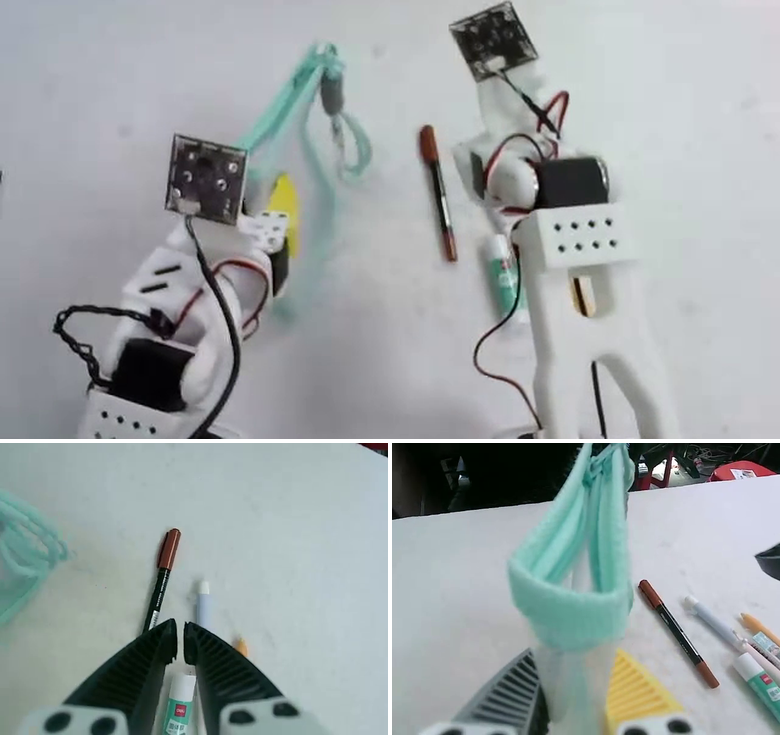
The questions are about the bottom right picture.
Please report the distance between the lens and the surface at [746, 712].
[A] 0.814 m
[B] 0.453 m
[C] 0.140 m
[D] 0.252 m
D
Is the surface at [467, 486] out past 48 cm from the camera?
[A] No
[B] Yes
B
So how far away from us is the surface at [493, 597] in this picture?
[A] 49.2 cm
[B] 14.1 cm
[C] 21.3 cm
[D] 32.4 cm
D
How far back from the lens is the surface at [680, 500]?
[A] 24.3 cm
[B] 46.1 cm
B
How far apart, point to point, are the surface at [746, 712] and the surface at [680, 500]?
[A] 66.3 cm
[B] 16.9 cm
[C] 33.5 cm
C
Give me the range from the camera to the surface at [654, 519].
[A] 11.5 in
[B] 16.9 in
B
